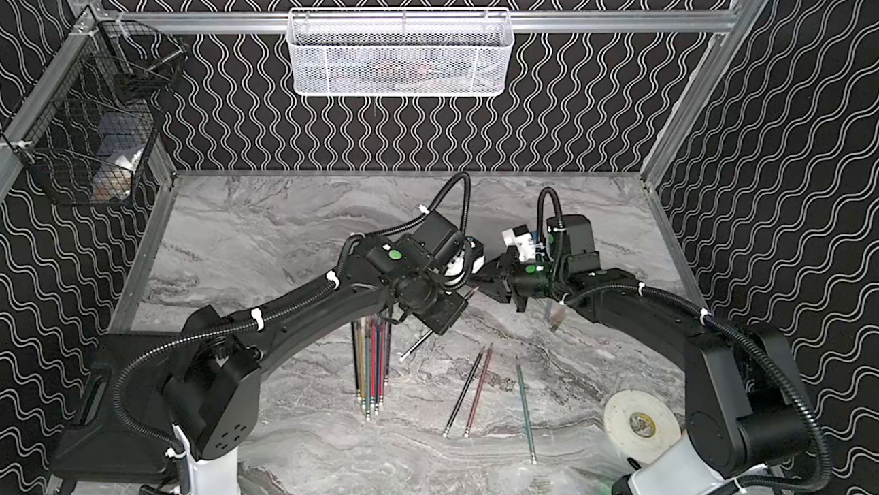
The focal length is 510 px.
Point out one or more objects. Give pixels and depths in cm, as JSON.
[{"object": "red pencil", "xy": [491, 350], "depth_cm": 94.9}, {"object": "white tape roll", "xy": [639, 423], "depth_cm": 86.3}]
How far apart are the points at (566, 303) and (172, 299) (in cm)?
74.2
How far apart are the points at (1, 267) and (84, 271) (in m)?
0.20
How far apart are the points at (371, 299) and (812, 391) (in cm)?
72.3
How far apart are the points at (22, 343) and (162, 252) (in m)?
0.35
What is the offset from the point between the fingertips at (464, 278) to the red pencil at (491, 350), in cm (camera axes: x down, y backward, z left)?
14.1, -6.2, -6.1
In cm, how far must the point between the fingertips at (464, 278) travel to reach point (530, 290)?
12.6
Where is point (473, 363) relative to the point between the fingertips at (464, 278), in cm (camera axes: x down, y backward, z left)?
15.9, -4.2, -2.3
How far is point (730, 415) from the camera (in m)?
0.47
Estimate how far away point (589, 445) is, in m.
0.84
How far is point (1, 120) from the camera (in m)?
0.73
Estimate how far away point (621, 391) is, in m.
0.90
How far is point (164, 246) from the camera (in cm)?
109.3
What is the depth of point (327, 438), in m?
0.85
